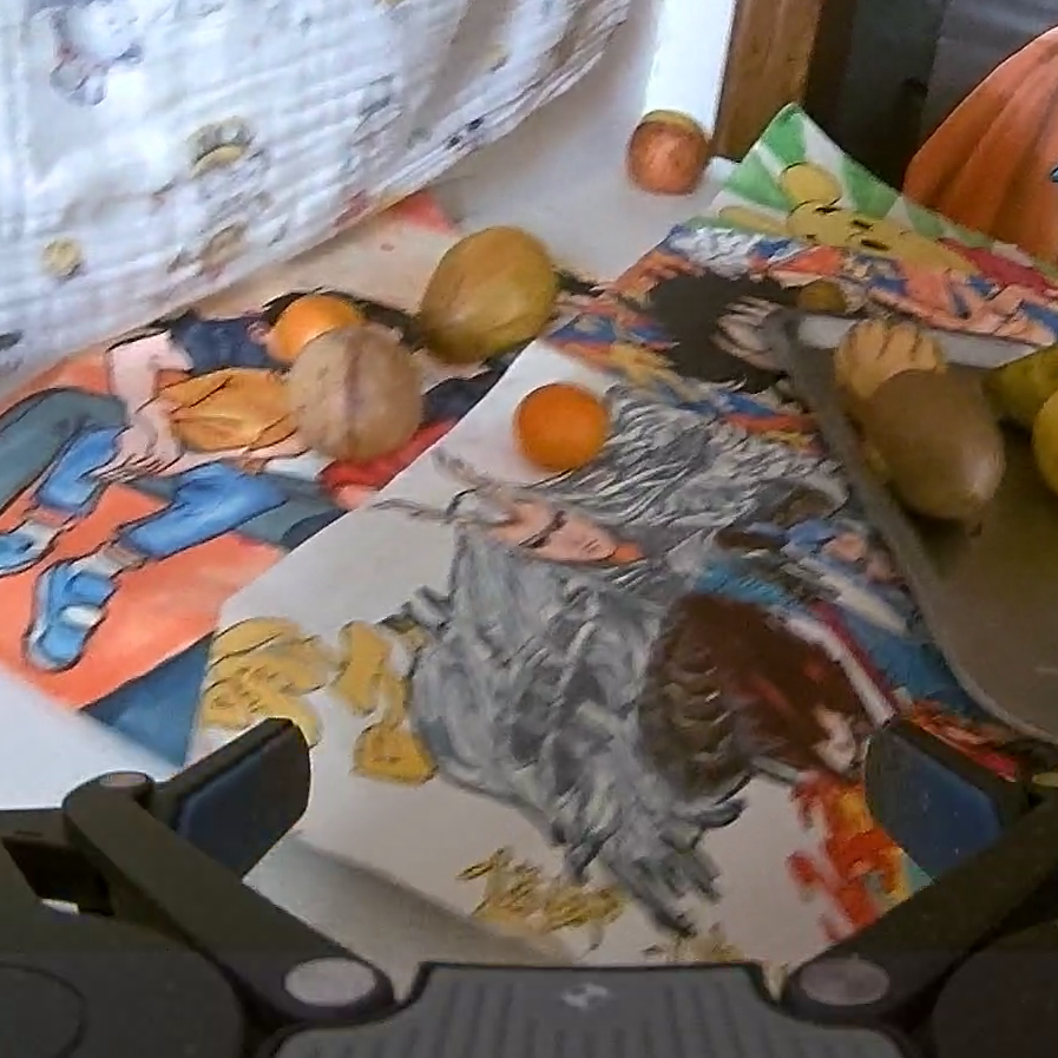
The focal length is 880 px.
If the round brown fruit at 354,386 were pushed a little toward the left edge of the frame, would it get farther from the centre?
Yes.
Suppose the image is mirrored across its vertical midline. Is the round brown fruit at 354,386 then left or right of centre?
Right.
